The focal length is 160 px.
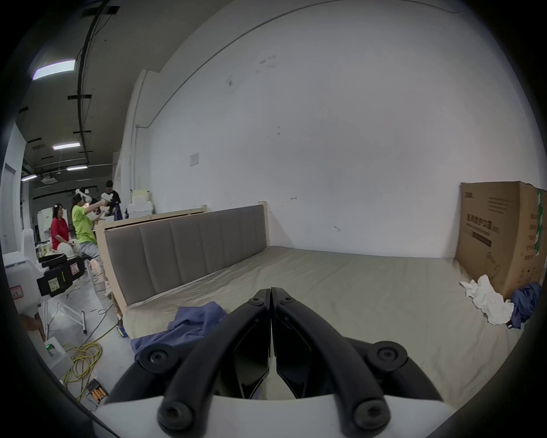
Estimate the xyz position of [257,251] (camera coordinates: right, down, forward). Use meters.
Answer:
(-0.127, 0.248, 1.255)

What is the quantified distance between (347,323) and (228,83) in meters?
2.33

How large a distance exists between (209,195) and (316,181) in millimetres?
1267

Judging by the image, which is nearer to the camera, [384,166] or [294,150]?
[384,166]

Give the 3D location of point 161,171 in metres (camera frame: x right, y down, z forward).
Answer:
(-2.224, -0.949, 2.648)

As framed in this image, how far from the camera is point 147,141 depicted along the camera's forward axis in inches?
126.04

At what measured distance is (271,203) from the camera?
1362 millimetres

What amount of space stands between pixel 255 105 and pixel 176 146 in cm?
167.7

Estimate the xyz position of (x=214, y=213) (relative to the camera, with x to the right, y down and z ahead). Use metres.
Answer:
(-0.350, -0.038, 0.927)

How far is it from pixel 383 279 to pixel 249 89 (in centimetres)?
190.9

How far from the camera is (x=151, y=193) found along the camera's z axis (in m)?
3.21

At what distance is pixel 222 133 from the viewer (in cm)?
155.5

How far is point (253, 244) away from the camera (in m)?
1.21

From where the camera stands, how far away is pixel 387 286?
574 mm

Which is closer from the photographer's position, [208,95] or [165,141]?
[208,95]

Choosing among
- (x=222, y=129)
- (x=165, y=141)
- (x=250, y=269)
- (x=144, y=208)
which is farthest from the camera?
(x=144, y=208)

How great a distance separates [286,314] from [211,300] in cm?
66.8

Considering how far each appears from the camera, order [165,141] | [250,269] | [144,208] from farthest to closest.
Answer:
[144,208], [165,141], [250,269]

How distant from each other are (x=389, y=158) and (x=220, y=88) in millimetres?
1982

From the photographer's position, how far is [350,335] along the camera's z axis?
14.51 inches

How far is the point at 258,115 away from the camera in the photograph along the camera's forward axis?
128.7cm

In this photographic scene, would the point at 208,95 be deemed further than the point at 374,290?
Yes

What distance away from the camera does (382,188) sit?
34.67 inches
